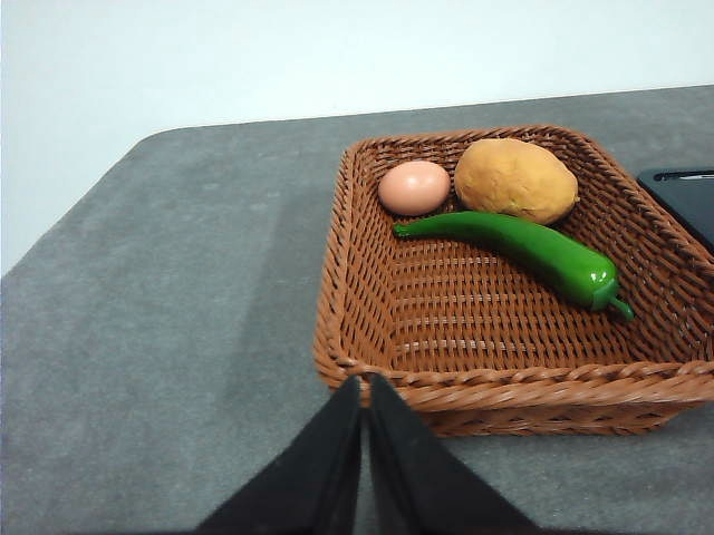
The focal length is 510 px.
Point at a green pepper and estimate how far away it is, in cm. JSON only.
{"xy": [524, 252], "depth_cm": 32.2}
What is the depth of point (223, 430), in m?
0.259
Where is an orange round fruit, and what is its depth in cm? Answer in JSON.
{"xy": [515, 178], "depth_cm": 35.7}
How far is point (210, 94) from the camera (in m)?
0.679
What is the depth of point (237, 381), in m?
0.288
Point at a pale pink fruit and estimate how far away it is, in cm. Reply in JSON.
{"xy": [415, 187], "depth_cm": 39.8}
